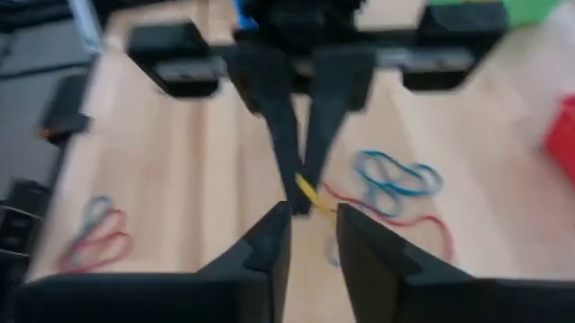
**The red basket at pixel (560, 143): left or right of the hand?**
right

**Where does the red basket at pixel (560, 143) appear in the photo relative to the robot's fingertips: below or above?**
above

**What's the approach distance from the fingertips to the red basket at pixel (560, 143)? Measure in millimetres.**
168 millimetres

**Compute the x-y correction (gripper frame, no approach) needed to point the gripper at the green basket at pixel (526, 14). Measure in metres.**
0.288 metres to the right, then 0.102 metres up

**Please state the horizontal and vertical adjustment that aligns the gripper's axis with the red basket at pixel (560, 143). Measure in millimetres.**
248 millimetres to the right, then 24 millimetres down

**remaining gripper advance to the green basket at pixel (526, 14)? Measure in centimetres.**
31.1 centimetres

